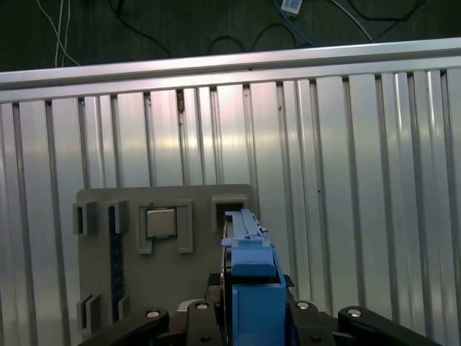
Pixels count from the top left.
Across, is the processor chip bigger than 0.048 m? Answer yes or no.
no
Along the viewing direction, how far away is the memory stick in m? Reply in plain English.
I'd estimate 0.321 m.
